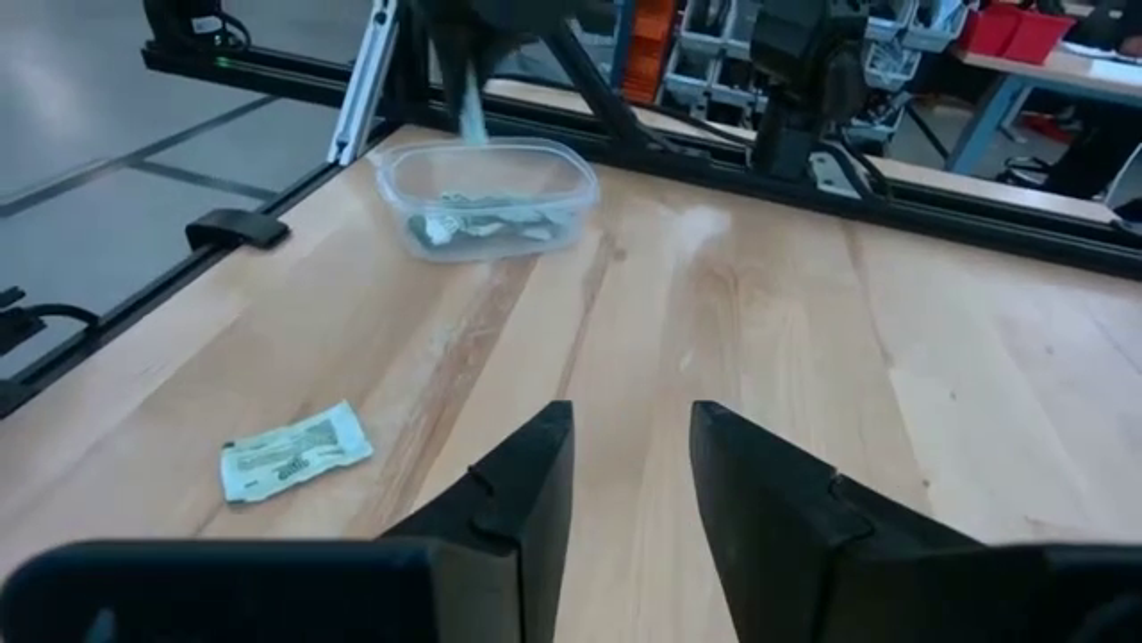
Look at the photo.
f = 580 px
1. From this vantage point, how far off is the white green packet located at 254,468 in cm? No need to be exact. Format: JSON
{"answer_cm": 24}
